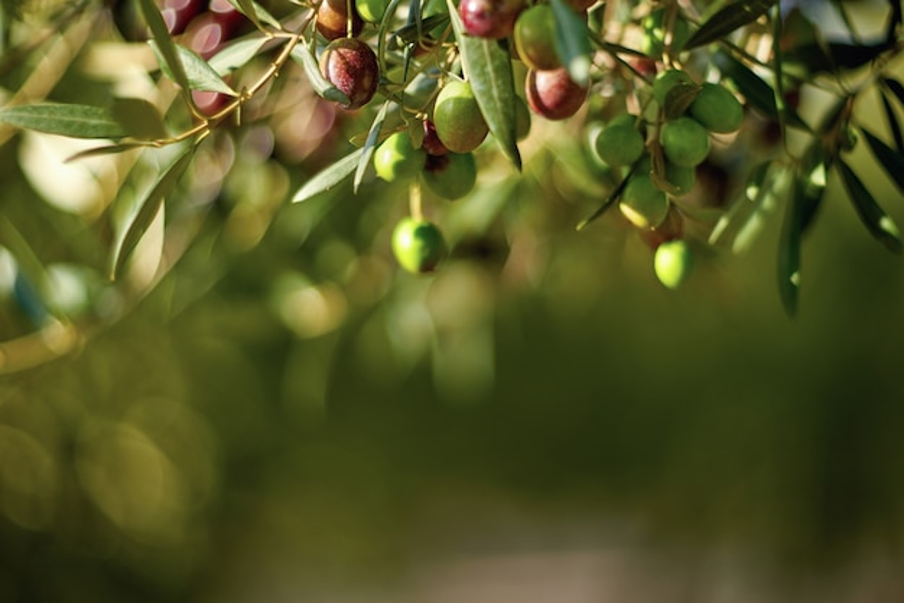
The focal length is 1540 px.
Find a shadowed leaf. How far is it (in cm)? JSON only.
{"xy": [150, 209], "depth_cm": 47.3}
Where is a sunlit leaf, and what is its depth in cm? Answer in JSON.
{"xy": [792, 248], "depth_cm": 51.4}
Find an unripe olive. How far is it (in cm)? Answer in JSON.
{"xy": [459, 117], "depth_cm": 42.3}
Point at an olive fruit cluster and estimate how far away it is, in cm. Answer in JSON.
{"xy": [435, 178], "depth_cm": 48.1}
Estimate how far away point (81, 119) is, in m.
0.473
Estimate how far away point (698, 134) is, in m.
0.454
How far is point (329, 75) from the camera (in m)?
0.440
